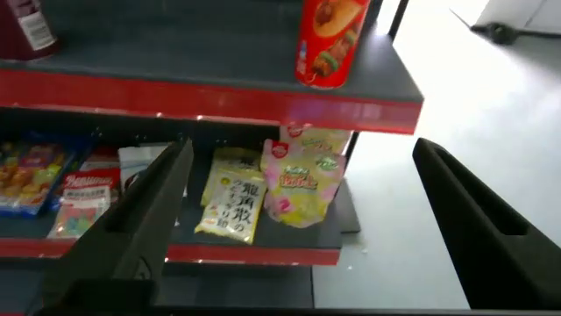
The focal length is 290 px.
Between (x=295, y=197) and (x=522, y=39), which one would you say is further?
(x=522, y=39)

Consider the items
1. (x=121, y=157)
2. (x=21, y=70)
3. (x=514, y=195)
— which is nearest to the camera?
(x=21, y=70)

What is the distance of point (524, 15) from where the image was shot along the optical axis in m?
2.910

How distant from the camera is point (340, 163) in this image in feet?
1.906

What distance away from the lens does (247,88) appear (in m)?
0.330

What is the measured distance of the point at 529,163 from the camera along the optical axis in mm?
1801

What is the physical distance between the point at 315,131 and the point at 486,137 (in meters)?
1.777

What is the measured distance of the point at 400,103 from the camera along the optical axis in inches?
13.62

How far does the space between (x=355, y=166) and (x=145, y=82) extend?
1344 millimetres

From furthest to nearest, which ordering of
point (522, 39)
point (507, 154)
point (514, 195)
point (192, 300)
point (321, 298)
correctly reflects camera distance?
point (522, 39) → point (507, 154) → point (514, 195) → point (321, 298) → point (192, 300)

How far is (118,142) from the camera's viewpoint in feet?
2.642

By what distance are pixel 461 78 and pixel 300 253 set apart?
2261 mm

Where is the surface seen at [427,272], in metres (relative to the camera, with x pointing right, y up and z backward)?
(0.600, -0.475, -1.212)

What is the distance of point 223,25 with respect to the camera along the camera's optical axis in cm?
44.7

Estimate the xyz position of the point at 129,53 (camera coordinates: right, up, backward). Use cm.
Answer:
(-19.1, 13.0, -35.7)

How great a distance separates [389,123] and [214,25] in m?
0.297

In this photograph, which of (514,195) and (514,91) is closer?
(514,195)

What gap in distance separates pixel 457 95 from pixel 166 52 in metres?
2.292

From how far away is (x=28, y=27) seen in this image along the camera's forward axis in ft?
0.988

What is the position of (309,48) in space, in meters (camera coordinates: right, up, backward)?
(0.028, 0.117, -0.308)

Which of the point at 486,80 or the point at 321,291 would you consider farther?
the point at 486,80

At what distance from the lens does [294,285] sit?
3.268 ft

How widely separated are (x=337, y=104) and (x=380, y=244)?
3.570ft
